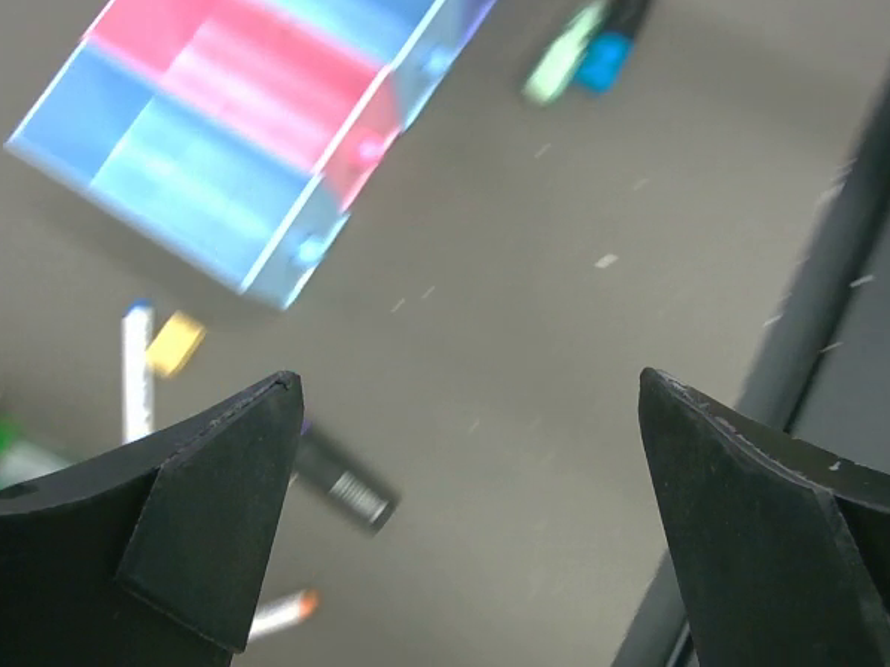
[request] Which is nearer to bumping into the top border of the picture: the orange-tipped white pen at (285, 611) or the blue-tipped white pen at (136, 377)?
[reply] The blue-tipped white pen.
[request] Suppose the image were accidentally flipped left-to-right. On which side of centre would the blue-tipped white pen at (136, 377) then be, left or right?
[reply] Right.
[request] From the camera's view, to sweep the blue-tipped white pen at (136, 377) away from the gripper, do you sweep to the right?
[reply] No.
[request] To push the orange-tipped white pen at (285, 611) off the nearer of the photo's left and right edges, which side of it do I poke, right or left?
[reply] Right.
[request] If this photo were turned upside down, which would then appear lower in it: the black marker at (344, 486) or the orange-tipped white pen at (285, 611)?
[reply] The black marker.
